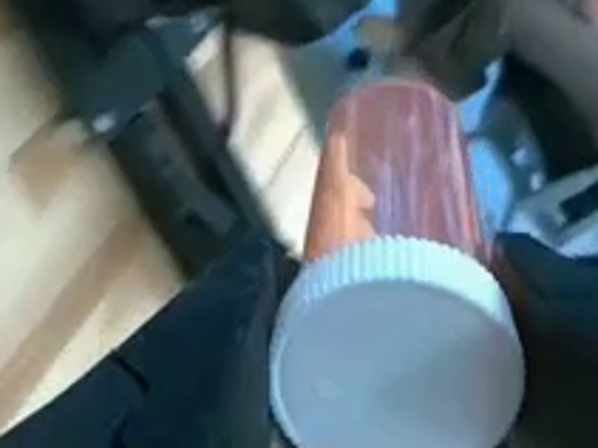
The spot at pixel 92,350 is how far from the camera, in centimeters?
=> About 45.2 cm from the camera.
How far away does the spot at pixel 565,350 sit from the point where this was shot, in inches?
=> 3.2 in or so.
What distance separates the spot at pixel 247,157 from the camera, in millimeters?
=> Maybe 588 mm.
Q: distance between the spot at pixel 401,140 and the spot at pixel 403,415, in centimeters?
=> My estimate is 4.5 cm.
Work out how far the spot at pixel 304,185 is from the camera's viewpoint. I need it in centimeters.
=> Maybe 64.6 cm.
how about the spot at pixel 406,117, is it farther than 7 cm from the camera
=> yes
